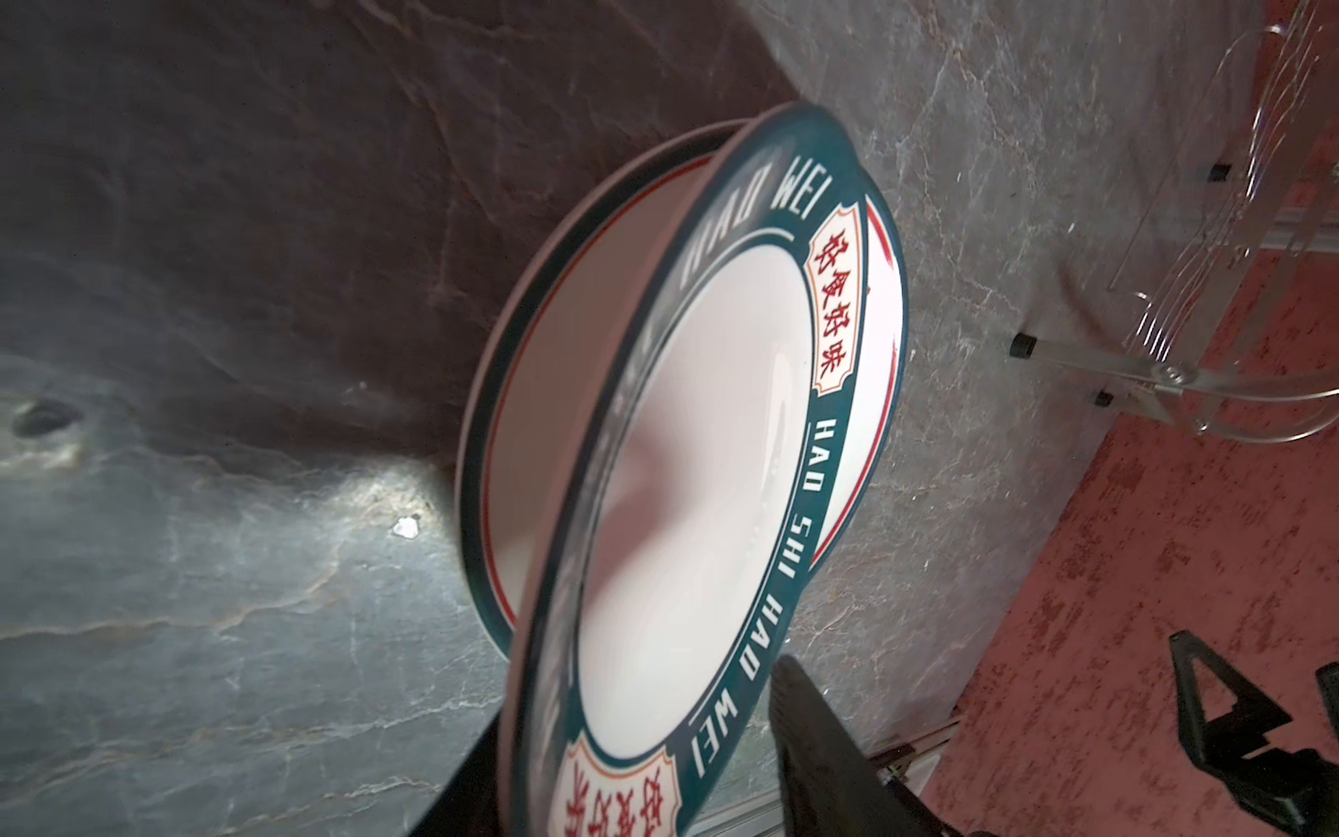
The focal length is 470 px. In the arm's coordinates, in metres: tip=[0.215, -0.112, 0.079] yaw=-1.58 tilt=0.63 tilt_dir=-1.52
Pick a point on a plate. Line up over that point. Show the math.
Plate: at (736, 402)
Going straight down, the gripper lands at: (534, 508)
Error right in the image ≈ 0.052 m
Error up in the image ≈ 0.032 m
Image right, in the arm's axes = (cos(yaw), sin(yaw)) = (cos(-1.58), sin(-1.58)) = (-0.009, -1.000)
Image up, in the arm's axes = (-sin(yaw), cos(yaw)) = (1.000, -0.009)
Move = error right × image right + error up × image up = 0.052 × (-0.009, -1.000) + 0.032 × (1.000, -0.009) = (0.032, -0.052) m
Target = tip + move = (0.215, -0.112) + (0.032, -0.052) = (0.247, -0.164) m
Distance to move = √(0.032² + (-0.052)²) = 0.061 m
Lined up to begin with (within 0.02 m)? 0.061 ≥ 0.02, so no
